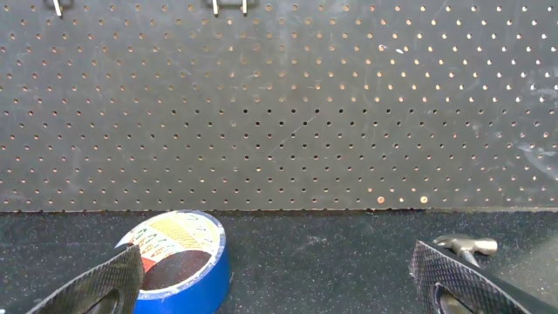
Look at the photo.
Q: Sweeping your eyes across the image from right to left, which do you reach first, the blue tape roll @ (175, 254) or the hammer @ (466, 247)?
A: the hammer
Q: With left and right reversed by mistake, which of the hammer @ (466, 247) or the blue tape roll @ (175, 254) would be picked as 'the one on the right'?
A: the blue tape roll
